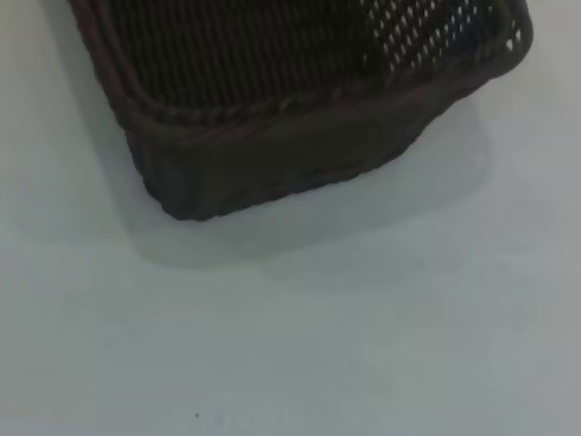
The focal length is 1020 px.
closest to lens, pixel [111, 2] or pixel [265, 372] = pixel [265, 372]
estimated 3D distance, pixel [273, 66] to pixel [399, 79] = 13 cm
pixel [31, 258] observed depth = 49 cm
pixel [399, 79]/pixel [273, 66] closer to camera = pixel [399, 79]
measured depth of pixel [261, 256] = 50 cm
